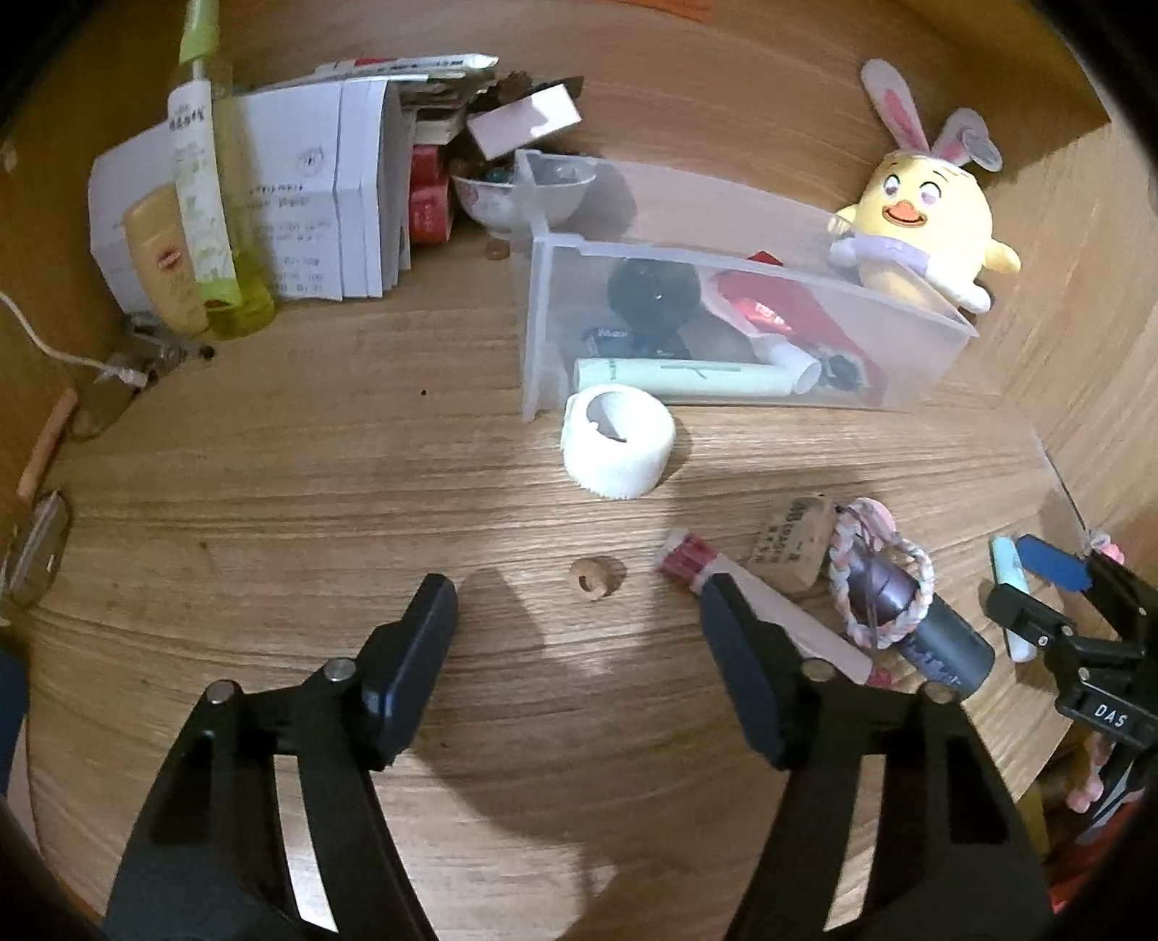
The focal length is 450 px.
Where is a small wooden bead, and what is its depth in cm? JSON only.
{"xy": [592, 576], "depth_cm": 13.2}
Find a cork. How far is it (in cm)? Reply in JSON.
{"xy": [793, 543], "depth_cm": 13.4}
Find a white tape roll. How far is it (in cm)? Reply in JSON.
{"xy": [617, 452], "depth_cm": 14.4}
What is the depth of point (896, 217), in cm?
28.1
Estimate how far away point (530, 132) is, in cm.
23.7
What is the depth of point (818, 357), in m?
0.18
